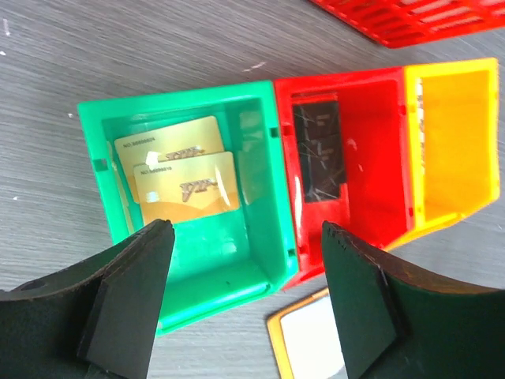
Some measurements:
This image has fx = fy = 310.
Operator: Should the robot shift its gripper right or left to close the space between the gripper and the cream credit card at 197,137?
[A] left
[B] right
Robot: [A] left
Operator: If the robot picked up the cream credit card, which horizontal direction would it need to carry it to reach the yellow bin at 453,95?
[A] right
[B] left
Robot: [A] right
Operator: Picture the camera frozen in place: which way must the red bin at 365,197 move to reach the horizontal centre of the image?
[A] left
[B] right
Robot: [A] left
